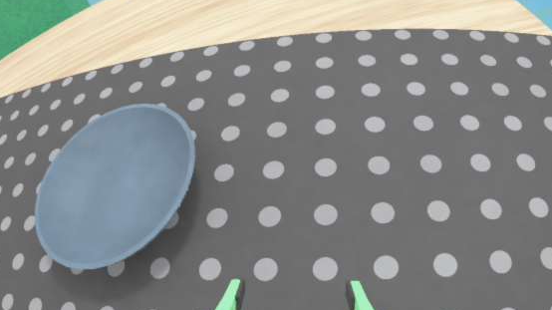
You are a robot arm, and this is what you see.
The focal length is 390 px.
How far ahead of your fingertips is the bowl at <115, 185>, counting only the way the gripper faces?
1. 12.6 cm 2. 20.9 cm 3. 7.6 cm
3.

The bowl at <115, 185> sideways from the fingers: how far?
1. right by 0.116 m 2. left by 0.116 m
2.

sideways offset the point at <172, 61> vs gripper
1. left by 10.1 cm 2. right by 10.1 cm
1.

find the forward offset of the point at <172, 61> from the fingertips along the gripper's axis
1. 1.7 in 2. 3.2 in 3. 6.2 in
3.

